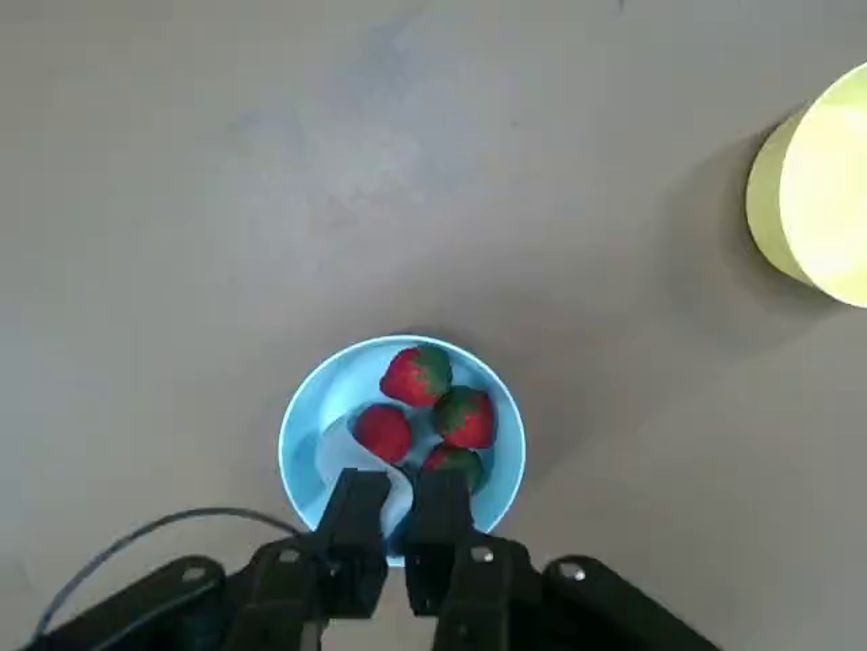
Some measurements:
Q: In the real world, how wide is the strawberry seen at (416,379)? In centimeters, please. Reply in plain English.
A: The breadth of the strawberry seen at (416,379) is about 3.2 centimeters.
